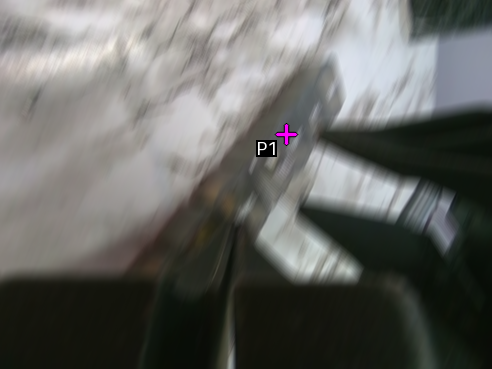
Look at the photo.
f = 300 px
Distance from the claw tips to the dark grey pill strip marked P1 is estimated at 0.067 m.
